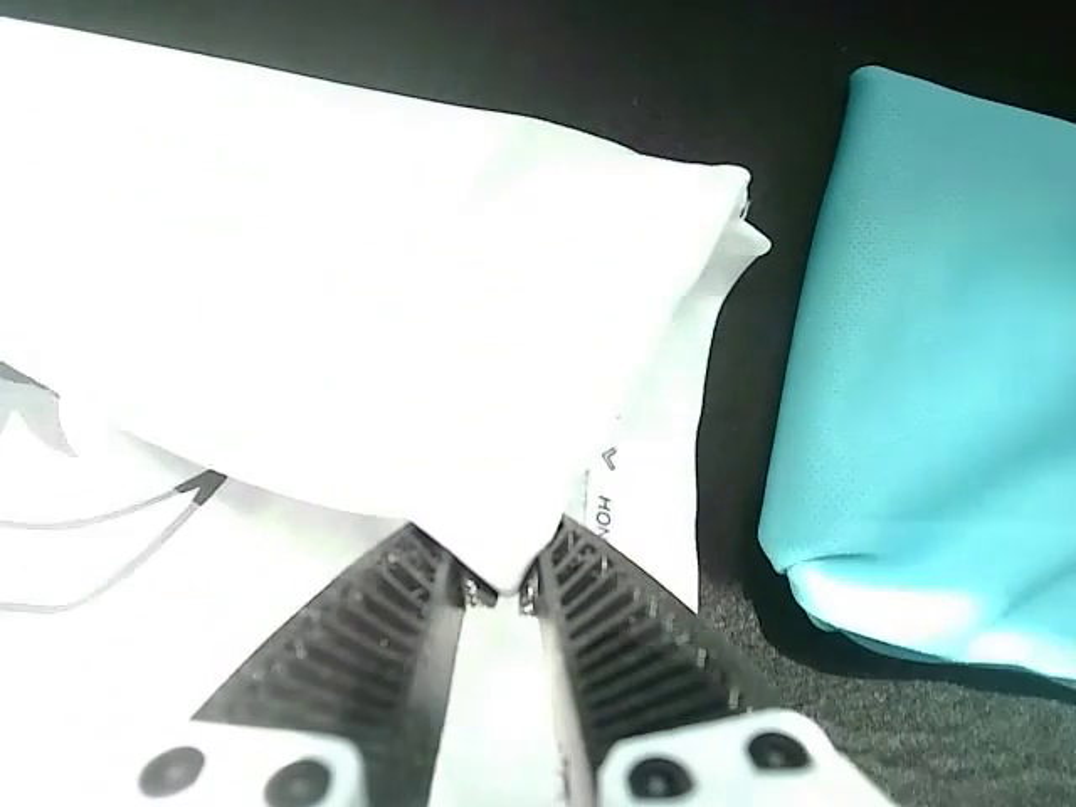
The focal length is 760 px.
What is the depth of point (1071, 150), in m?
0.20
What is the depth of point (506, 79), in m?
0.20
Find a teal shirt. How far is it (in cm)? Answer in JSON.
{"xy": [940, 370], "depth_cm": 18.3}
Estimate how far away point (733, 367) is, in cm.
20.6
